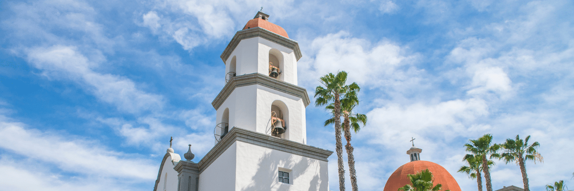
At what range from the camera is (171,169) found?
67.1 ft

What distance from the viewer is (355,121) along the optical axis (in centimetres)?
2189

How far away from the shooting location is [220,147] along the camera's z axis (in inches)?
657

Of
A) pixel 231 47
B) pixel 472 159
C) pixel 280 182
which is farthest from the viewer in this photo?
pixel 472 159

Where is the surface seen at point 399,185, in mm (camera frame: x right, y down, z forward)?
(8298, 6607, 33500)

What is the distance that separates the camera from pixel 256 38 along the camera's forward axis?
18703 millimetres

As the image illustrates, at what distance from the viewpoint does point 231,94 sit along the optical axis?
704 inches

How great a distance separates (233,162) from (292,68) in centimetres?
536

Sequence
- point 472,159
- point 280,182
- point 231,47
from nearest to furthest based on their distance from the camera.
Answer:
point 280,182, point 231,47, point 472,159

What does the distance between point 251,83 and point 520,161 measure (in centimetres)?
1901

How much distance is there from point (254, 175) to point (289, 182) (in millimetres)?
1463

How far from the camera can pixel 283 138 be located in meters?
17.2

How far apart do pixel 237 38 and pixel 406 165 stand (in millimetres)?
21326

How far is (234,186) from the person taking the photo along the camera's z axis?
14875 mm

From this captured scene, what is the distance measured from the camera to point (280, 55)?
19.2m

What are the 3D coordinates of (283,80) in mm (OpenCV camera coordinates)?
(-127, -595, 18547)

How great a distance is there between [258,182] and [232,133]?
74.2 inches

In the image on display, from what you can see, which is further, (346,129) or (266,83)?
(346,129)

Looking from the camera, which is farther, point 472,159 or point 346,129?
point 472,159

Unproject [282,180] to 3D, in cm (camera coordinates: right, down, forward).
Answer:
(-14, 302, 1617)

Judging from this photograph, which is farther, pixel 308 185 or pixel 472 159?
pixel 472 159

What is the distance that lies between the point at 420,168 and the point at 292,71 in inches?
757

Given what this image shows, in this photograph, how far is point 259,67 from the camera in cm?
1811
